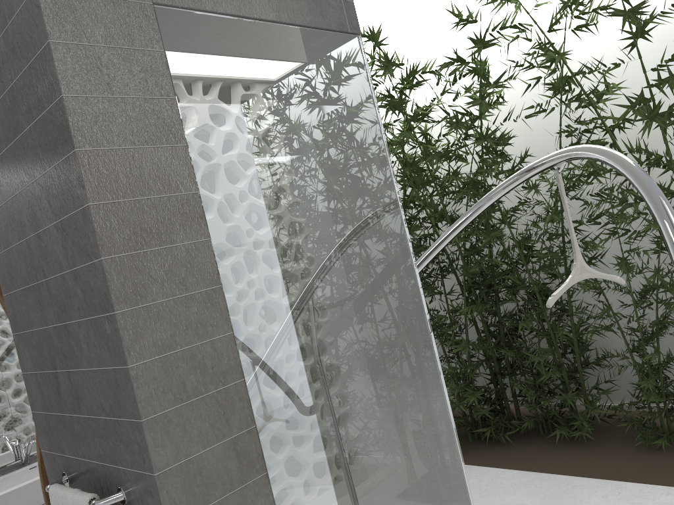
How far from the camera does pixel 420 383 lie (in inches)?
84.6

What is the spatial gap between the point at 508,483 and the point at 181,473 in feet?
9.83

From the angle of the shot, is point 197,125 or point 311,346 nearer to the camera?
point 197,125

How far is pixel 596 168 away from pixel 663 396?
1.69 m

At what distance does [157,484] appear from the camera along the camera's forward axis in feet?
4.58

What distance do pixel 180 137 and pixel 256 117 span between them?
0.29m

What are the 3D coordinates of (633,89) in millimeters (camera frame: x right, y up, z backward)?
(2172, 1193, -4275)

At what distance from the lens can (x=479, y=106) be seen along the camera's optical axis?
13.5ft

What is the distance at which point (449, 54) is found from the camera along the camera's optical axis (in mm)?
5240

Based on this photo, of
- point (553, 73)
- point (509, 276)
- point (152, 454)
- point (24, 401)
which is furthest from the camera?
point (509, 276)

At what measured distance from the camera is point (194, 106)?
165 centimetres

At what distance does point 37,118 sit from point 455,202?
3.28 meters

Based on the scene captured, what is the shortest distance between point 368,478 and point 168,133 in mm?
1230

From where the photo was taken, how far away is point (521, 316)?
445 centimetres

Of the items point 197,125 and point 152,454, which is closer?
point 152,454

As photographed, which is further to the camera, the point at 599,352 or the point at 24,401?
the point at 599,352

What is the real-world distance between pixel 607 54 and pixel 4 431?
4.75 m

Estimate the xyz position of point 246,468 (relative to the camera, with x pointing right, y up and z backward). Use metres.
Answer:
(-0.24, -0.58, -1.57)

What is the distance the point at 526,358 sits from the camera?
454cm

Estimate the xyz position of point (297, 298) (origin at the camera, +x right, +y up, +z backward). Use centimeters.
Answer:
(-12, -14, -180)

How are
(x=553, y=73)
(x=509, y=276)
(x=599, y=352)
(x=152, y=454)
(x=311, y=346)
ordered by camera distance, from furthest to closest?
(x=599, y=352) > (x=509, y=276) > (x=553, y=73) > (x=311, y=346) > (x=152, y=454)

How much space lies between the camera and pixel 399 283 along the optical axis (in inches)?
85.1

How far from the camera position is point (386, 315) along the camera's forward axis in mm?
2076
